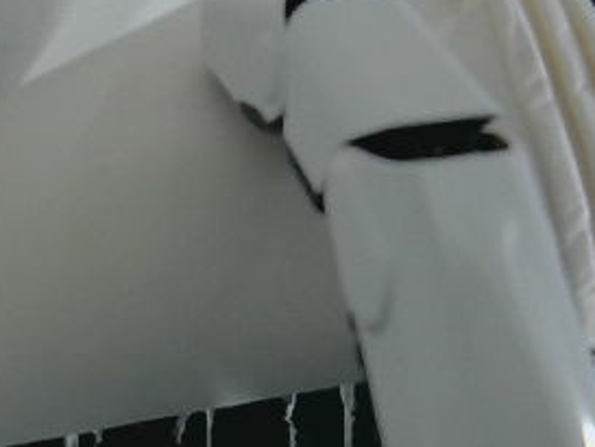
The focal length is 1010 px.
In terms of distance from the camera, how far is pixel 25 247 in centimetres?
13.0

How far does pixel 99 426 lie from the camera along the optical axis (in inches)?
6.24

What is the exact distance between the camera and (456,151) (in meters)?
0.10

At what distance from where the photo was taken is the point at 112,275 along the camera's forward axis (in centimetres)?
12.8

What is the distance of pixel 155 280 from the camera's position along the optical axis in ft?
0.42

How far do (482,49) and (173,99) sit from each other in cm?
3.8

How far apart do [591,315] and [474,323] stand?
0.04m

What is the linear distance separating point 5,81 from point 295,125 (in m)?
0.13

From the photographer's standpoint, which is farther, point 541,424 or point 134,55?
point 134,55

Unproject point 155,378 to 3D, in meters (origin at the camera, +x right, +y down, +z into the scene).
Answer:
(-0.021, 0.023, 0.147)

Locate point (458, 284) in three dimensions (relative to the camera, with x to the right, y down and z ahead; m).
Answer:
(0.014, 0.005, 0.089)

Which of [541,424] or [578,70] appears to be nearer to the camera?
[541,424]

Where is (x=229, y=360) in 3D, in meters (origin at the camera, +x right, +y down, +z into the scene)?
(-0.010, 0.020, 0.146)

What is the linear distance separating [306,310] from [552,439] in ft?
0.20

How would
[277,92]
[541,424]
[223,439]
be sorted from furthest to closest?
1. [223,439]
2. [277,92]
3. [541,424]

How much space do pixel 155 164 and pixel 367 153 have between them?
0.126ft

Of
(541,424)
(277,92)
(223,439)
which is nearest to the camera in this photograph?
(541,424)

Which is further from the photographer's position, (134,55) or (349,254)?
(134,55)

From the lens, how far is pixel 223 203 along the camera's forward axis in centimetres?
13.0

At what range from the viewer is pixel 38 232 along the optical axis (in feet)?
0.42

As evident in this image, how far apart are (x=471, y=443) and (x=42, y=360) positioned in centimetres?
7.4

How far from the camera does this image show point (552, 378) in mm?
86

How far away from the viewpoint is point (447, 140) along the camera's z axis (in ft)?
0.32
